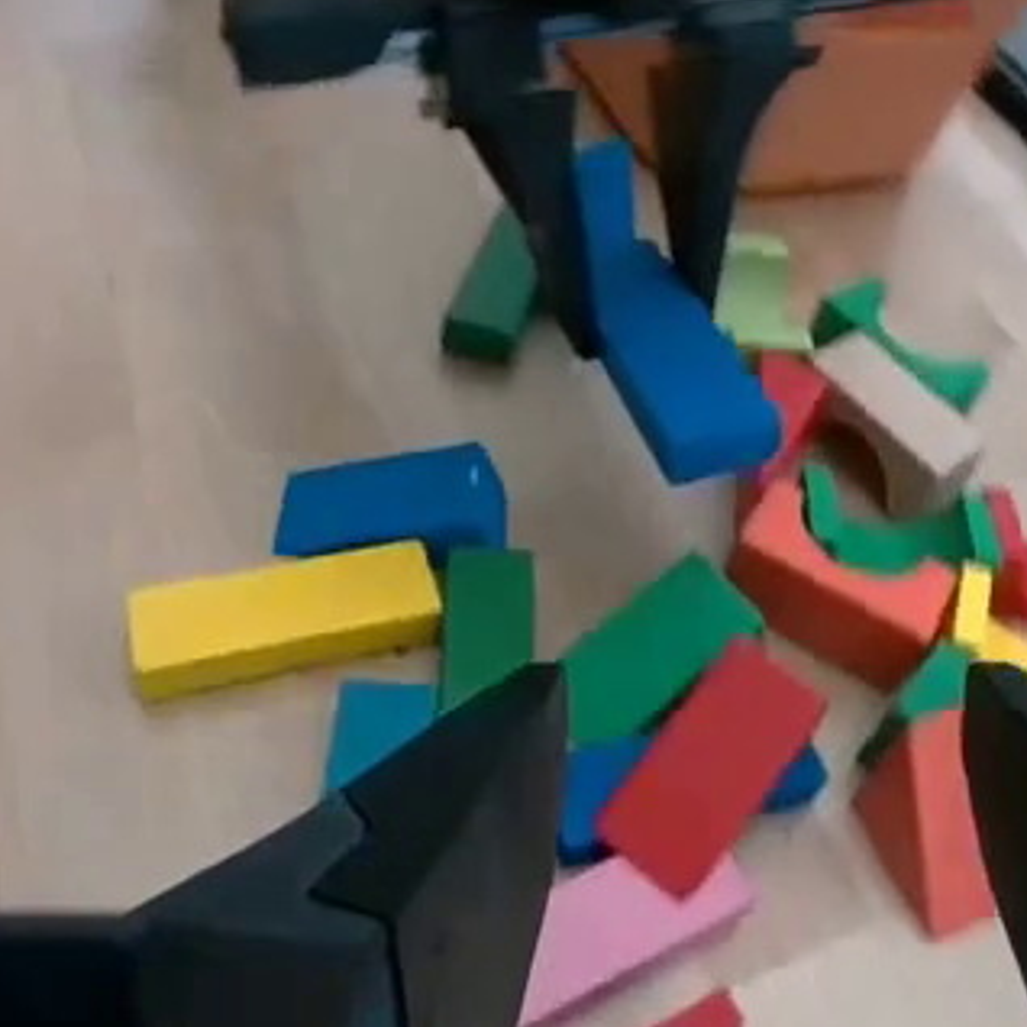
Going left to right through the image, is the pink bar the first of the pink bar and the blue bar block near (424, 495) you would count?
[1] no
[2] yes
-> 1
If this shot were displayed mirrored, like a selfie preview, is the blue bar block near (424, 495) on the right or left of the red block near (734, 737)?
[1] left
[2] right
-> 2
If this photo were printed and then turned round through a full circle, which side would the red block near (734, 737) be on, left or right?
[1] left
[2] right
-> 2
